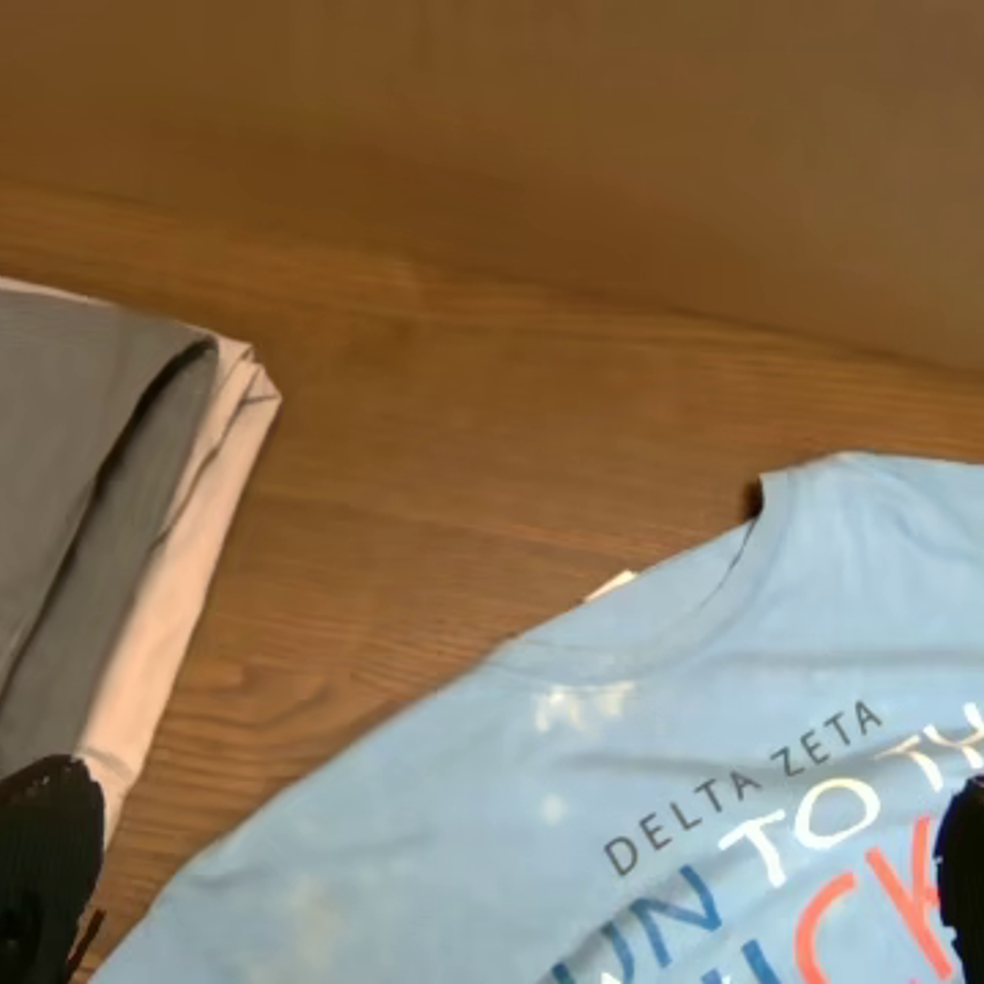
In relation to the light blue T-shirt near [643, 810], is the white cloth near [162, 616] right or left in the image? left
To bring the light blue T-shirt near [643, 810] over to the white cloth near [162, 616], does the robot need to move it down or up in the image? up
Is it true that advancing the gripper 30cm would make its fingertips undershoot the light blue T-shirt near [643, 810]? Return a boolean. false
